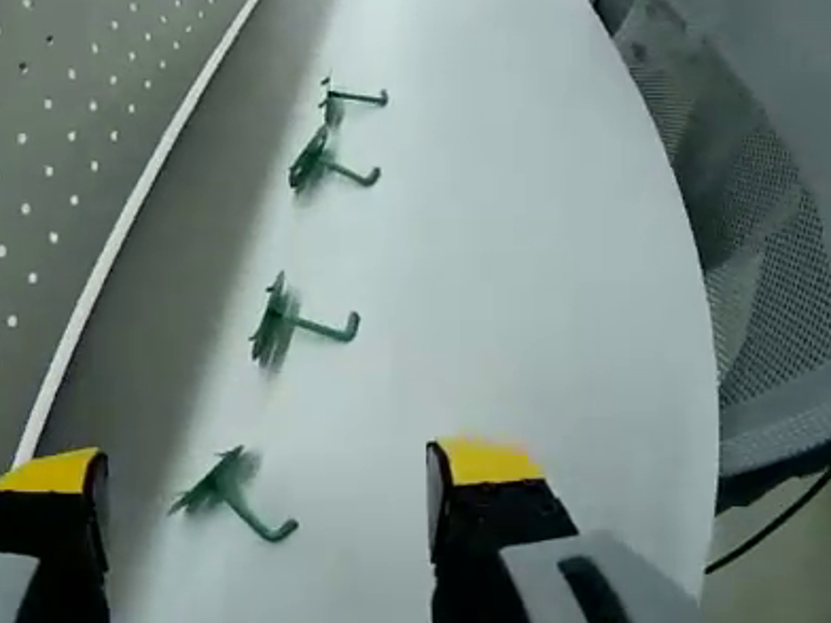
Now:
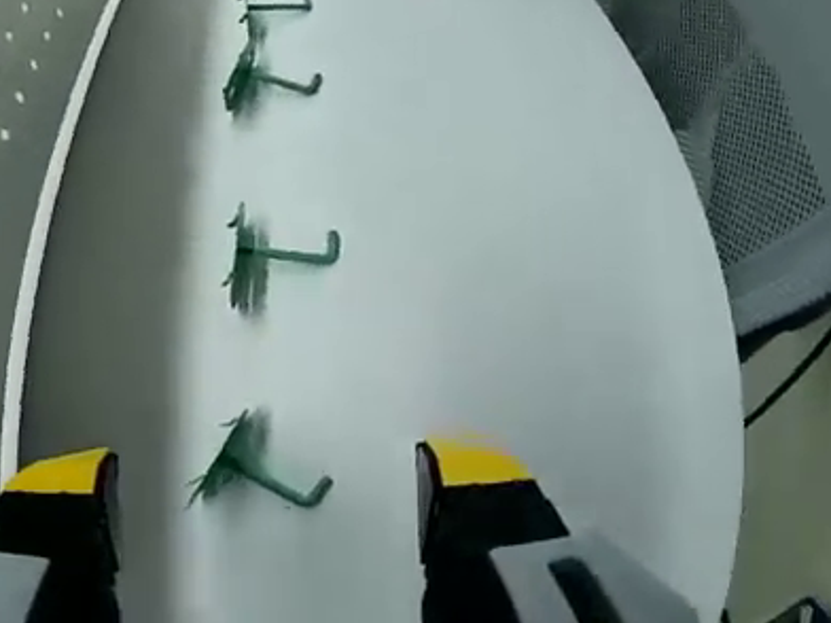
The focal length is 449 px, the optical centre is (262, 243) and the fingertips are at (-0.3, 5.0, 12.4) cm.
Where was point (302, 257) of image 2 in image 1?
[323, 330]
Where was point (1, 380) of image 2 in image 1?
[26, 410]
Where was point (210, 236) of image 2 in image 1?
[251, 294]
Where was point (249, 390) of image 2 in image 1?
[249, 434]
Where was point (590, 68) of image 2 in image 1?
[635, 198]
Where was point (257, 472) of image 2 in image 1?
[237, 501]
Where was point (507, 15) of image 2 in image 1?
[566, 137]
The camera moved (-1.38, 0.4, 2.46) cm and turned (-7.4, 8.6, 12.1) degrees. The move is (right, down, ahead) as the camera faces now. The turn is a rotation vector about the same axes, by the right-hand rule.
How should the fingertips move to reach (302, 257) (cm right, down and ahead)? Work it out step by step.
Same point in image 1: (323, 330)
Lens distortion: small
With the camera's turn undone = (323, 330) rotated by (7.4, -8.6, -12.1) degrees = (266, 263)
Parallax in x = 266 - 302 = -36 px
Pixels from centre = 266 - 262 = 4 px
Depth = (focal length · move right - pixels from centre · move ahead) / parallax = (449 · (-1.38) - 4 · 2.46) / (-36) = (-619.62 - 9.84) / (-36) = -629.46 / (-36) = 17.5 cm
Right of the camera = (x - centre x) · depth / focal length = (302 - 262) · 17.5 / 449 = 1.6 cm
Down from the camera = (y - centre y) · depth / focal length = (257 - 243) · 17.5 / 449 = 0.5 cm
Offset = (right, down, depth) - fingertips = (1.6, 0.5, 17.5) - (-0.3, 5.0, 12.4) = (1.9, -4.5, 5.1) cm
If I closed now, would that point be between the fingertips? no
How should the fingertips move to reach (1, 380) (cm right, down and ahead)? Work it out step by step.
Same point in image 1: (26, 410)
Lens distortion: too large to triangulate
Depth ≈ 18.2 cm
Right of the camera ≈ -12.6 cm
Down from the camera ≈ 6.6 cm
Offset = (right, down, depth) - fingertips = (-12.6, 6.6, 18.2) - (-0.3, 5.0, 12.4) = (-12.3, 1.6, 5.8) cm
If I closed now, would that point be between the fingertips? no
